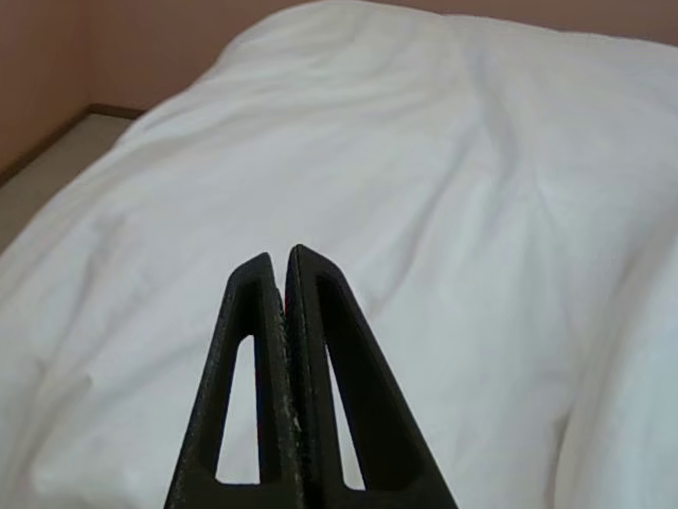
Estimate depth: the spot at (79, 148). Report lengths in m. 2.14
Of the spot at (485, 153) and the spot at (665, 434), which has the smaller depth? spot at (665, 434)
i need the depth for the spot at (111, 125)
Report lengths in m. 2.49
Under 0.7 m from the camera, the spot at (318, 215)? yes
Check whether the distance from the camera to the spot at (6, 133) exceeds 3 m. no
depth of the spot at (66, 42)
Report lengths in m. 2.28
